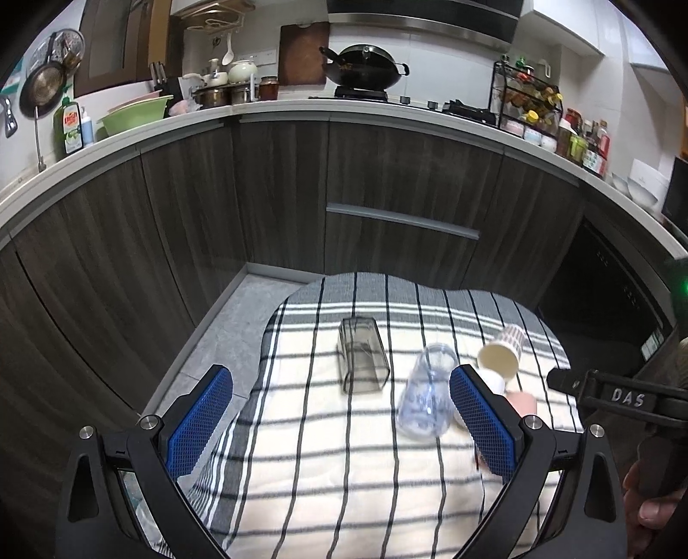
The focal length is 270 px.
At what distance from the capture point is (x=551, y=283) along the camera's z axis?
34.28 inches

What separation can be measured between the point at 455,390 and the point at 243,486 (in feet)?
0.932

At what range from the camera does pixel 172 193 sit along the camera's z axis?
63.3cm

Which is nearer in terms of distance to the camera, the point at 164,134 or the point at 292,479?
the point at 292,479

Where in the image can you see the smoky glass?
[363, 360]

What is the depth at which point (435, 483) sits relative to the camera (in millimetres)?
251

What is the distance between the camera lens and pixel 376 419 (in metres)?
0.323

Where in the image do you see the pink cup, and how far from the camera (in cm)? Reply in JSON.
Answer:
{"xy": [523, 401], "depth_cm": 27.6}

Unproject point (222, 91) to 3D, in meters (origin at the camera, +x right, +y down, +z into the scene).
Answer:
(-0.636, -1.078, 1.009)

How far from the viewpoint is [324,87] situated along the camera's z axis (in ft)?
3.545

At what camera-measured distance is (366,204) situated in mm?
929

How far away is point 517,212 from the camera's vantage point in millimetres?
783

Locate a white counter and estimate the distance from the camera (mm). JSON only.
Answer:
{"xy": [248, 107], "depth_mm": 727}

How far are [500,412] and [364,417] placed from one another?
28.4cm

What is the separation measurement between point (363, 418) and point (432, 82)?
4.750ft

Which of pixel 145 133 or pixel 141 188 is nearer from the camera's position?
pixel 145 133

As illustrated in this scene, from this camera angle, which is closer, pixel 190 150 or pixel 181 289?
pixel 190 150

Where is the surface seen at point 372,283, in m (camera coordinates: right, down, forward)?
(0.064, -0.018, 0.536)

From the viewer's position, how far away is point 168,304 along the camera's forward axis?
2.377ft

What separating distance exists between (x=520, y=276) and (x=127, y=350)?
1441mm
